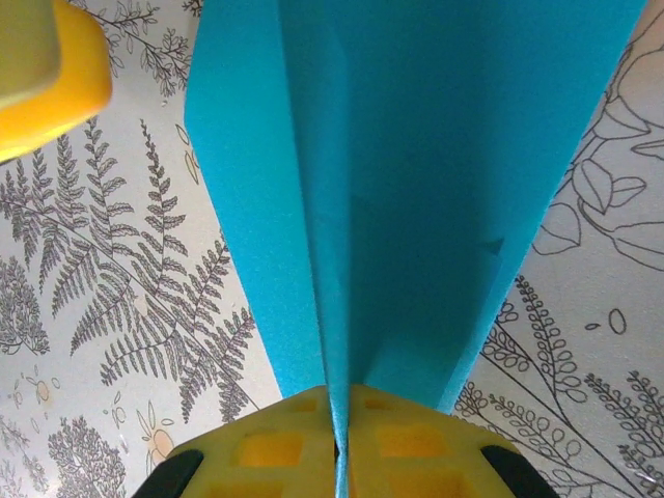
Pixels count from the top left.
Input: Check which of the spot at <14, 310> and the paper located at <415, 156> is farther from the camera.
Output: The spot at <14, 310> is more distant.
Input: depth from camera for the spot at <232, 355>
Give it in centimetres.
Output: That's 11.9 centimetres.
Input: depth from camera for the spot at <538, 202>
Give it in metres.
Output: Close to 0.074 metres.
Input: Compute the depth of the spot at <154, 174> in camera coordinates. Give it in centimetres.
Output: I'd say 12.7 centimetres.
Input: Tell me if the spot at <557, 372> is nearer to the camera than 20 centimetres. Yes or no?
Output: yes
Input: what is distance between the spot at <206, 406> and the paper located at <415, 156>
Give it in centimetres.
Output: roughly 10.0 centimetres
